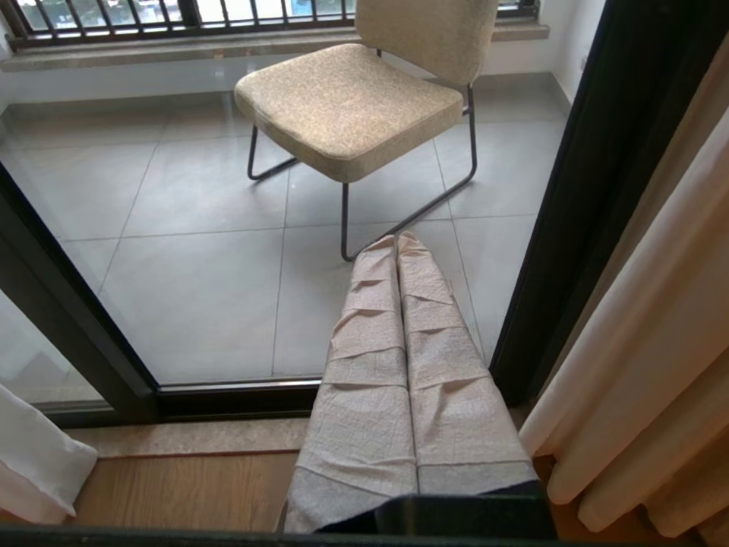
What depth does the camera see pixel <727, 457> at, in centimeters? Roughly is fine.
72 cm

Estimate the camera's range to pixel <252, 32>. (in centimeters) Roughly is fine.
157 cm

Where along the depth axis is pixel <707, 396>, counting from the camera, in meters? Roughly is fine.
0.63 m

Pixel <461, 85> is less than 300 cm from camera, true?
yes

